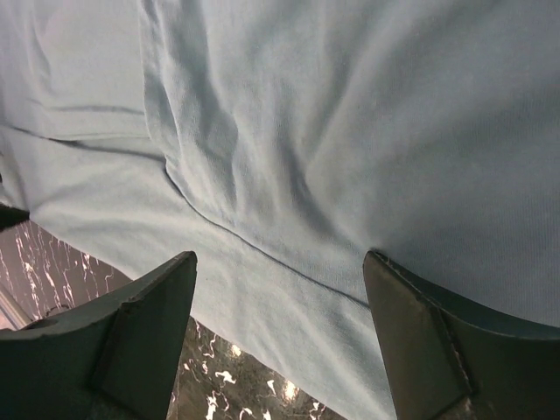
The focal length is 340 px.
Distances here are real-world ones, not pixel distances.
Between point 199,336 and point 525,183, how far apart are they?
23.7 centimetres

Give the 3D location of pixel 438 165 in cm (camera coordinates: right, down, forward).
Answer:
(5.5, -1.7, 12.1)

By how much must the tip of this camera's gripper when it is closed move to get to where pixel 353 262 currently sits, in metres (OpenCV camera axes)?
(0.034, 0.003, 0.006)

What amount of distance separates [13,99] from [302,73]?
13.81 inches

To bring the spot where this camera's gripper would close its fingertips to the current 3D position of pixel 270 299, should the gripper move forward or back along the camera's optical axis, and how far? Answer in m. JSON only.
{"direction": "forward", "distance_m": 0.046}

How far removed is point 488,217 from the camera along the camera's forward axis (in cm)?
11.7

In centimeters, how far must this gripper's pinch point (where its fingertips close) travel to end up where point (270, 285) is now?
4.8

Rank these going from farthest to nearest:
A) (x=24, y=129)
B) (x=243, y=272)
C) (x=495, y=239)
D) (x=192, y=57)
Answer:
1. (x=24, y=129)
2. (x=243, y=272)
3. (x=192, y=57)
4. (x=495, y=239)

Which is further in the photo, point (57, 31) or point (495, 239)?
point (57, 31)

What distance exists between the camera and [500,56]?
101 millimetres

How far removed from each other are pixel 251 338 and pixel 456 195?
15.1cm

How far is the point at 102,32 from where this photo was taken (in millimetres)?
219

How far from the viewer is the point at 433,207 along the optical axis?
12.7cm

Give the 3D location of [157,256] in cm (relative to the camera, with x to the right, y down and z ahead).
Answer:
(-9.6, 3.3, 26.1)

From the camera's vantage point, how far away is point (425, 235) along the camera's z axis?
132 millimetres

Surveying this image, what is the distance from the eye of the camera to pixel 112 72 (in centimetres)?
22.7

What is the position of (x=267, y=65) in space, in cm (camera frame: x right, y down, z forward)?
(-0.7, -6.7, 15.3)

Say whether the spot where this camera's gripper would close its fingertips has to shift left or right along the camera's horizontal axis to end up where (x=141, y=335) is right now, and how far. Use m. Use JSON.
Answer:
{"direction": "left", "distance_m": 0.037}

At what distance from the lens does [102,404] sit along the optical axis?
2.88 inches

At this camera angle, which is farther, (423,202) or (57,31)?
(57,31)

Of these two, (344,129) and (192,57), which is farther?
(192,57)

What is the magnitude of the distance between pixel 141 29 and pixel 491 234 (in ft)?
0.663

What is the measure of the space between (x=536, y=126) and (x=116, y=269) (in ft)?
1.073

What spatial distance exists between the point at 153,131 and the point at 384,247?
0.502 feet

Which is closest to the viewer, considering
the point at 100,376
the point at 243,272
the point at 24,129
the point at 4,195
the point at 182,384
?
the point at 100,376

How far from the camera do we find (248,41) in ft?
0.505

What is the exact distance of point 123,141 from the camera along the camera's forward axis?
24.9 centimetres
